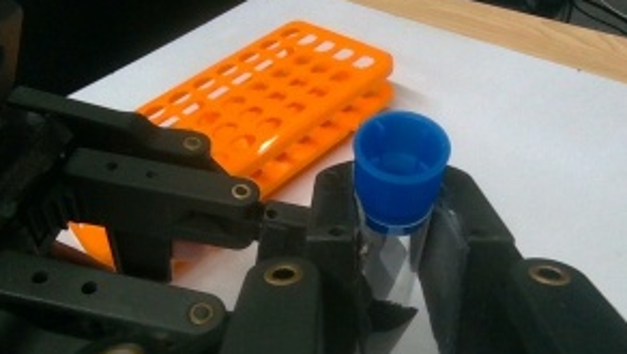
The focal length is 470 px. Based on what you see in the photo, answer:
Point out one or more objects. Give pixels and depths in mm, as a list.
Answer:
- tube (394, 232): 77 mm

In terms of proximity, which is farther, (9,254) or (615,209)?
(615,209)

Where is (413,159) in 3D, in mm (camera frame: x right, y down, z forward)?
(16, -3, 73)

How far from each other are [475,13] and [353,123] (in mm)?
253

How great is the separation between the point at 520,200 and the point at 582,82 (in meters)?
0.14

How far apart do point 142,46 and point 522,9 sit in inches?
47.32

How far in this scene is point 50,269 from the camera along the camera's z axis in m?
0.10

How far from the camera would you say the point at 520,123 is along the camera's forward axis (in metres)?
0.33

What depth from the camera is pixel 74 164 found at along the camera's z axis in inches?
4.86

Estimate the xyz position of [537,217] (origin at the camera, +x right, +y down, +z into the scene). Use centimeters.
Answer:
(13.5, 2.5, 27.3)

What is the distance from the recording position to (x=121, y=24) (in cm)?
102.8

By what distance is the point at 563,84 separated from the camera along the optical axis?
35.2cm

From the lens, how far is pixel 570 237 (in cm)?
25.9

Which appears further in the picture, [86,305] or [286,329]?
[86,305]

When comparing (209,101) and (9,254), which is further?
(209,101)

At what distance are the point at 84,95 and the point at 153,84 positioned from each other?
0.08 metres

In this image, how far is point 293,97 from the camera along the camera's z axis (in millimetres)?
334

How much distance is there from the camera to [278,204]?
0.12 m
